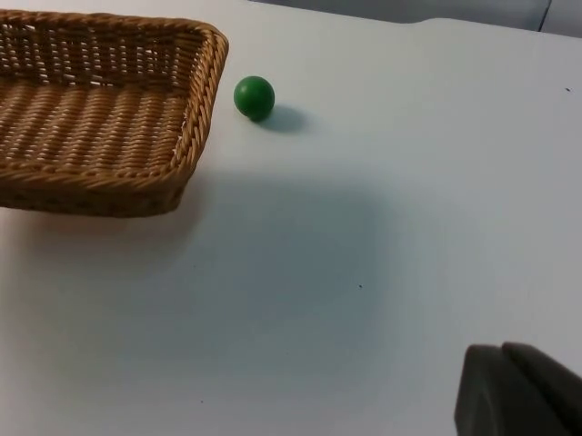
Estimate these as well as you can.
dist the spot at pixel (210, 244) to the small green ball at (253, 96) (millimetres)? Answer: 174 mm
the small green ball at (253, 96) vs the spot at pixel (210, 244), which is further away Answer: the small green ball at (253, 96)
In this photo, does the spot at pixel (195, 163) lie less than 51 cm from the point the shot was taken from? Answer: yep
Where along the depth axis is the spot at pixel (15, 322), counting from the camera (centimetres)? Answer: 43.7 cm
